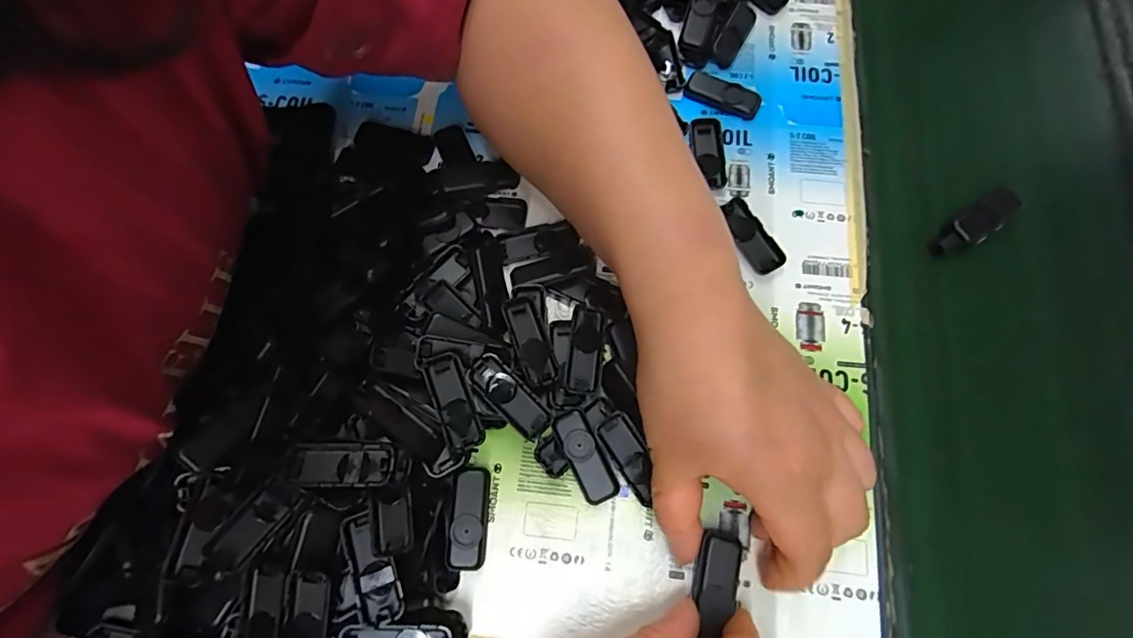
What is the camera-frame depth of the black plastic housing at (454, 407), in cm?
24.6
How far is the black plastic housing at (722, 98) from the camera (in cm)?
31.0
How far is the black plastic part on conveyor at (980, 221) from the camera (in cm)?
28.8
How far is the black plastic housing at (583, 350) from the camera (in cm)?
26.3
